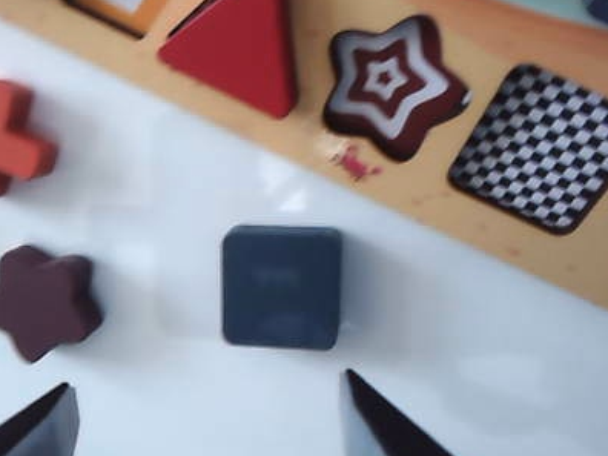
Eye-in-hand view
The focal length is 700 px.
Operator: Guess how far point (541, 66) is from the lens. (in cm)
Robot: 15.8
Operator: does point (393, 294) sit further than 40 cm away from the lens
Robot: no
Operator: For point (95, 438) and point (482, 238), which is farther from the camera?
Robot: point (95, 438)
